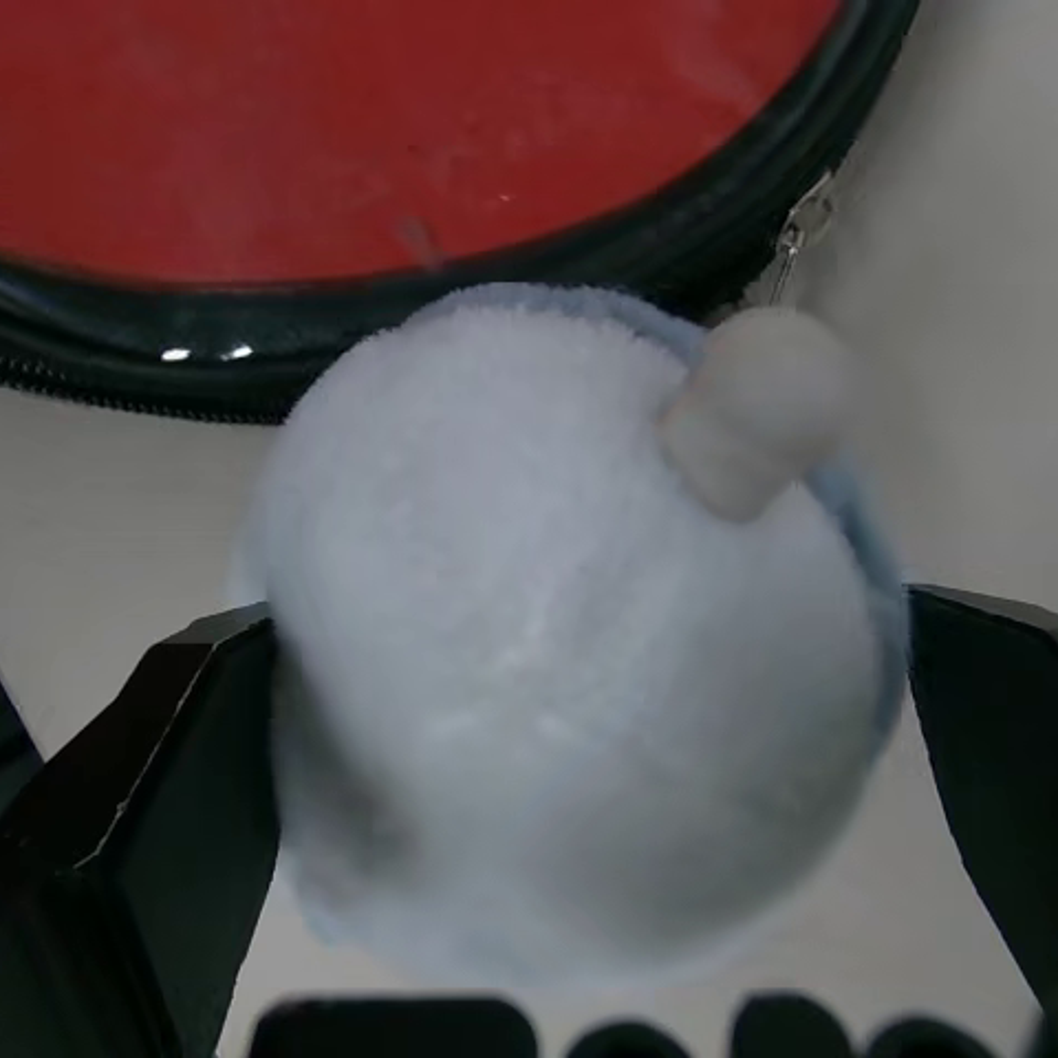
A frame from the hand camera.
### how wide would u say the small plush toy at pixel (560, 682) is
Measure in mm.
66

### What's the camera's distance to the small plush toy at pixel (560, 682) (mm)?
72

